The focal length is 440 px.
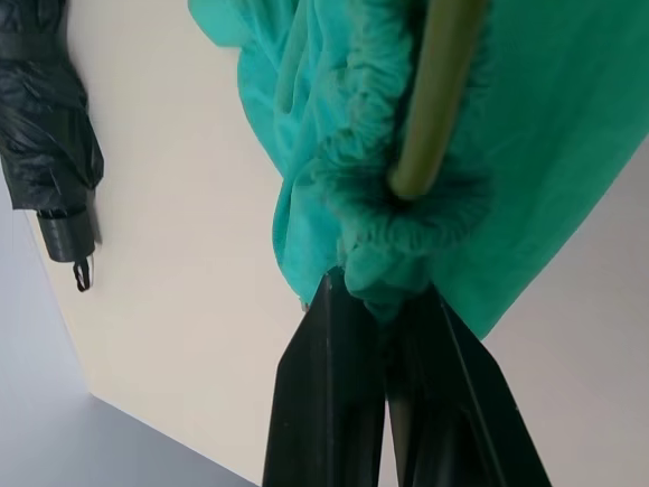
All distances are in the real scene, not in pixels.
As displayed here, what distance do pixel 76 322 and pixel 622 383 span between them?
54.6 centimetres

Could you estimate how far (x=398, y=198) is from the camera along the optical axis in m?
0.065

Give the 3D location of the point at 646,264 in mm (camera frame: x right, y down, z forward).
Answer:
(135, 9, 181)

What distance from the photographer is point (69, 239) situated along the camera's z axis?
393 mm

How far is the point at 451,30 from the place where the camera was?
61mm

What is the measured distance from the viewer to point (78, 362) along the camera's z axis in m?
0.567

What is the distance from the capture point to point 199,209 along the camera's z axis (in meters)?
0.325

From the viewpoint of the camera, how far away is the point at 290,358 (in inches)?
2.59

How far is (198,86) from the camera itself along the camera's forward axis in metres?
0.281

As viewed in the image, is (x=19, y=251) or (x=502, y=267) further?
(x=19, y=251)

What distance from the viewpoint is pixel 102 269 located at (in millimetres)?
440

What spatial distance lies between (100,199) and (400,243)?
1.308 feet

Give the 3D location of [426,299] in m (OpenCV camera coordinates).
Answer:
(0.016, 0.009, 0.071)

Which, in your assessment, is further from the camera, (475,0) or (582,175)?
(582,175)

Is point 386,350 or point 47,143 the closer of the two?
point 386,350

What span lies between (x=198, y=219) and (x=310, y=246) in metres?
0.238

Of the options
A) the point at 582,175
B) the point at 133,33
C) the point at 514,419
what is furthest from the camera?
the point at 133,33

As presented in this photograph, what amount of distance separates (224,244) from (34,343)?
348 mm

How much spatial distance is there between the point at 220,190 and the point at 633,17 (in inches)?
10.08

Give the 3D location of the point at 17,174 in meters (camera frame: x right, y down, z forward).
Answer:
(-0.245, -0.055, 0.348)

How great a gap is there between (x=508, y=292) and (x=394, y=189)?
0.064 meters

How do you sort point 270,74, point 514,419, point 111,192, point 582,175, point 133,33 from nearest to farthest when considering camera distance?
point 514,419 < point 582,175 < point 270,74 < point 133,33 < point 111,192

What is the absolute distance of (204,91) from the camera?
0.280m
